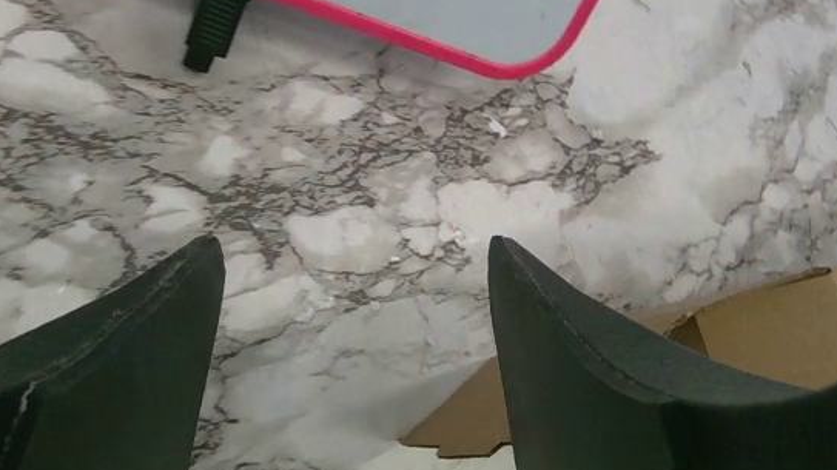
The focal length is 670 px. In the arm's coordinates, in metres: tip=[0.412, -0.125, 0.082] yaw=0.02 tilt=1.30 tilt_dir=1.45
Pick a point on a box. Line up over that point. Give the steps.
Box: at (836, 315)
Spot straight below the gripper: (265, 305)
Error right in the picture: about 0.134 m
Error up in the picture: about -0.009 m
Picture right, in the arm's axes = (cos(yaw), sin(yaw)) = (cos(0.02), sin(0.02)) = (1.000, 0.020)
Picture up, in the arm's axes = (-sin(yaw), cos(yaw)) = (-0.020, 1.000)
Move = error right * picture right + error up * picture up = 0.134 * (1.000, 0.020) + (-0.009) * (-0.020, 1.000) = (0.134, -0.006) m
New position = tip + move = (0.412, -0.125) + (0.134, -0.006) = (0.546, -0.131) m
Distance to move = sqrt(0.134^2 + (-0.006)^2) = 0.134 m
Already lined up (within 0.02 m)? 0.134 >= 0.02, so no
